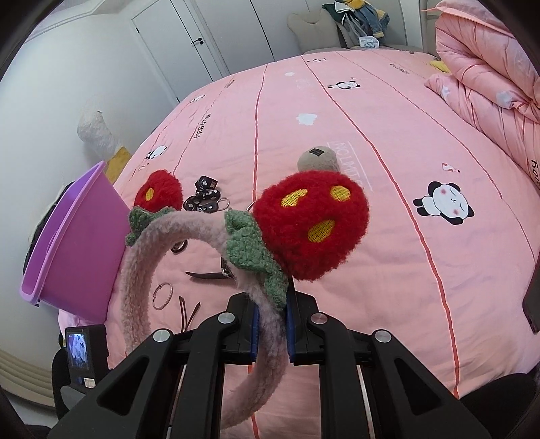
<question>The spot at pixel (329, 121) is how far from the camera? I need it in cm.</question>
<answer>46.6</answer>
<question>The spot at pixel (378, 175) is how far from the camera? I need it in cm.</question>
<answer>32.3</answer>
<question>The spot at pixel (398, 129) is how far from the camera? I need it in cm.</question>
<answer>38.1</answer>
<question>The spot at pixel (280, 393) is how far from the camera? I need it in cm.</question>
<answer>18.4</answer>
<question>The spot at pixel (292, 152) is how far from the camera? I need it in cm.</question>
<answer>42.7</answer>
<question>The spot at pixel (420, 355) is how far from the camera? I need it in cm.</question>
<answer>15.8</answer>
